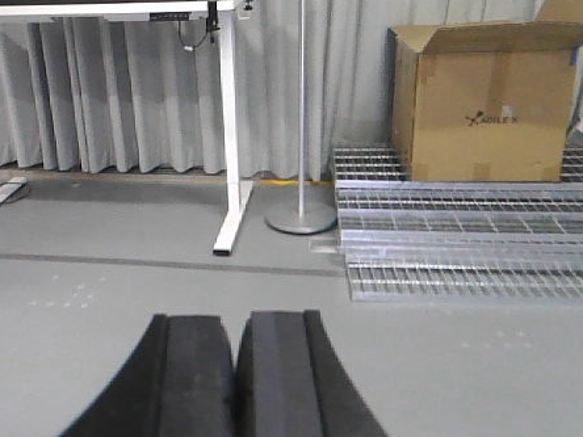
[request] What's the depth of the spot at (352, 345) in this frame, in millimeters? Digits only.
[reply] 1782
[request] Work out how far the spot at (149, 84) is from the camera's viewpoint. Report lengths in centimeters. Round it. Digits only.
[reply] 276
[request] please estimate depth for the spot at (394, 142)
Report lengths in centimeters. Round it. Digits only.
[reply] 267
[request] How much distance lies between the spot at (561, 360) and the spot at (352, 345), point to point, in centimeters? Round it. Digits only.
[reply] 52
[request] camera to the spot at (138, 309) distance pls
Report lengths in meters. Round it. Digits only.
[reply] 1.92
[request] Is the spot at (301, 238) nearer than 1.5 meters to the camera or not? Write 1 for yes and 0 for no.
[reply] 0
